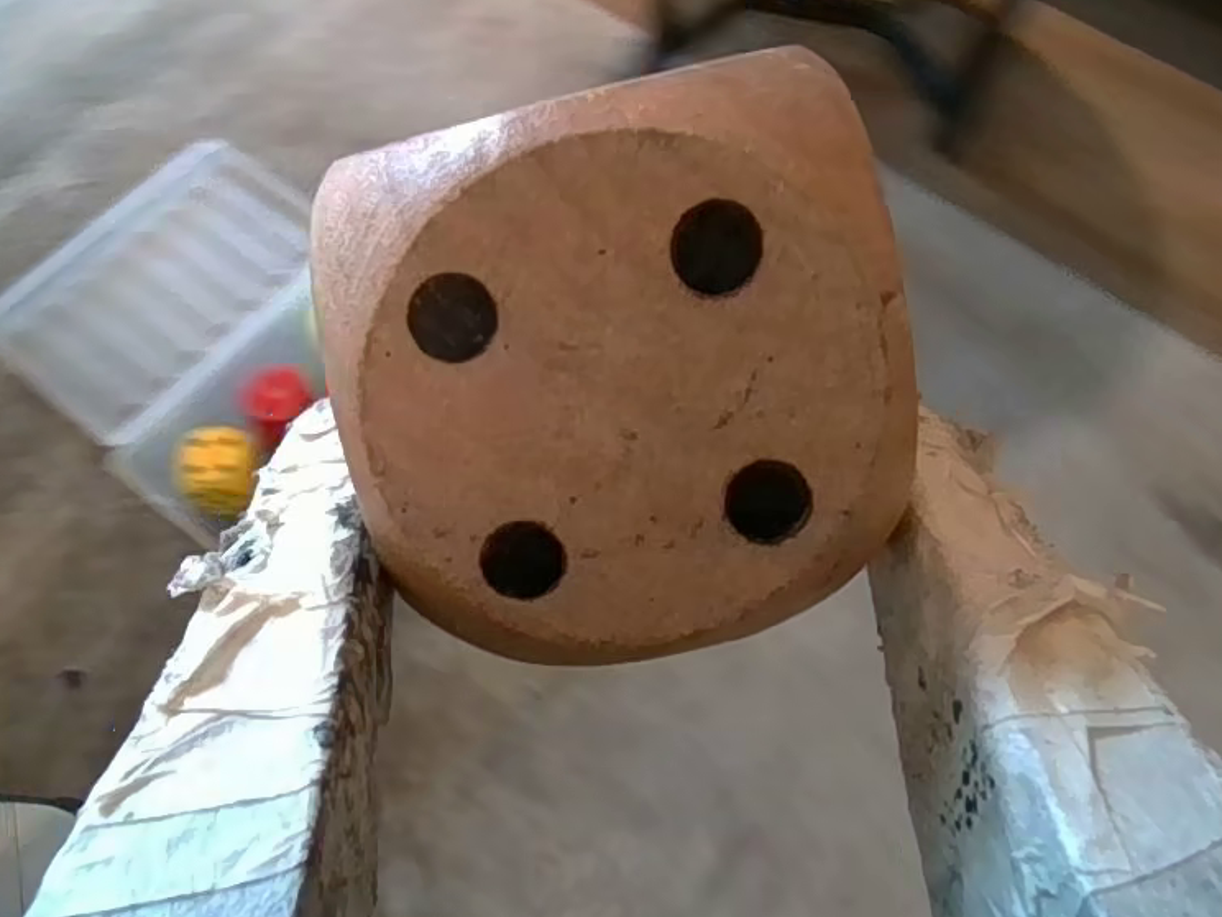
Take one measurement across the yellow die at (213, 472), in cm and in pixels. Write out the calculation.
Actual size ≈ 6.3 cm
Edges: (206, 511), (222, 427)
Apparent size = √((222 - 206)² + (511 - 427)²) = 86 px
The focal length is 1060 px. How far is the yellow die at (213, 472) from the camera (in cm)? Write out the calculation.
Distance from the camera = focal length × actual size / apparent size = 1060 × 6.3 / 86 = 77.7 cm
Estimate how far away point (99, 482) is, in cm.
83.0
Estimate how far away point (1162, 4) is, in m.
1.083
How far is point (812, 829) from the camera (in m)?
0.714
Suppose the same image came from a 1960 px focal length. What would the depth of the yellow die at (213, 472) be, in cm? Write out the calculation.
Distance from the camera = focal length × actual size / apparent size = 1960 × 6.3 / 86 = 143.6 cm
